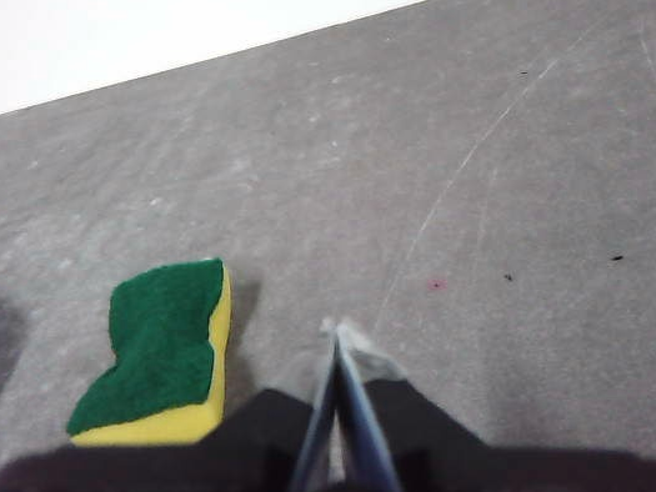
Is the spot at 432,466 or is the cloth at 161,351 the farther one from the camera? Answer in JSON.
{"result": "cloth at 161,351"}
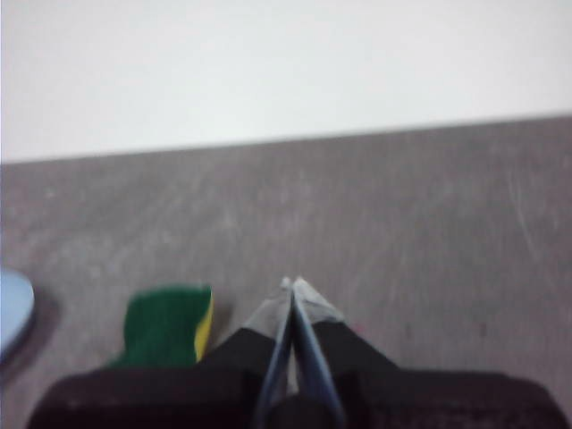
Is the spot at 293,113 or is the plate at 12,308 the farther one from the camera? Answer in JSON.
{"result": "spot at 293,113"}
